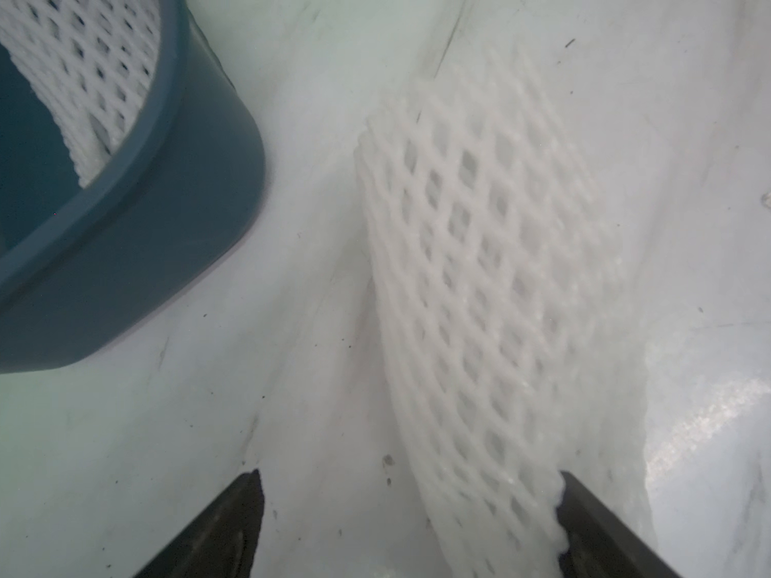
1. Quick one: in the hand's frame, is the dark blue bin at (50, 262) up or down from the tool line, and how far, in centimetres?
up 5.6 cm
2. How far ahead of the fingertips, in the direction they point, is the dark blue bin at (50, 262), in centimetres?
2.1 cm
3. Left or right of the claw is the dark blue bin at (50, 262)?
left
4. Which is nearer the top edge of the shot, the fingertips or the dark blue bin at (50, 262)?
the dark blue bin at (50, 262)
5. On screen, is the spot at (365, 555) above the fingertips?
no
